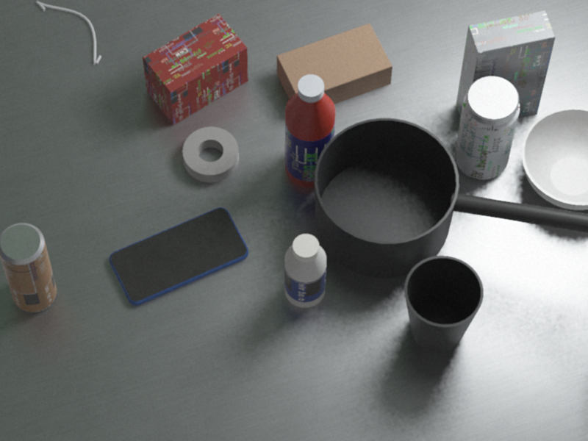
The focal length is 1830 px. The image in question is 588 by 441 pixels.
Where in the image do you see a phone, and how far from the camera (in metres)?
(178,256), 2.206 metres

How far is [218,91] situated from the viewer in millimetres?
2305

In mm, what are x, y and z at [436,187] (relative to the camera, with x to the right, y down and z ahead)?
(176, -40, 2257)

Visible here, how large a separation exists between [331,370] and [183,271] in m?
0.217

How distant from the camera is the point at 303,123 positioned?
2138 mm

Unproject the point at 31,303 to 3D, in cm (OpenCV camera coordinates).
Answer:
(-30.8, 9.7, 215.3)

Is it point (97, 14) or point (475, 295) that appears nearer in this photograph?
point (475, 295)

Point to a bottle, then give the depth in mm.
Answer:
(307,129), 2142 mm

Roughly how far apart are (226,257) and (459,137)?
0.317 metres

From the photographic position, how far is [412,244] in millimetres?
2131

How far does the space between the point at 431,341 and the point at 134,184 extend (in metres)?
0.423

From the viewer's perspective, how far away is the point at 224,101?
2.319 meters

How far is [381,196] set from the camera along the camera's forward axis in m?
2.251

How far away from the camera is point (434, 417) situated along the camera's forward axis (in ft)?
6.953

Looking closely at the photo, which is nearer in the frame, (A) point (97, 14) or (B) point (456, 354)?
(B) point (456, 354)

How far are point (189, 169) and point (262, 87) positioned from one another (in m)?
0.155

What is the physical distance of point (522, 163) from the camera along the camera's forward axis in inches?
89.71

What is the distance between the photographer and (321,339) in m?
2.164

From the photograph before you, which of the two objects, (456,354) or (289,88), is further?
(289,88)
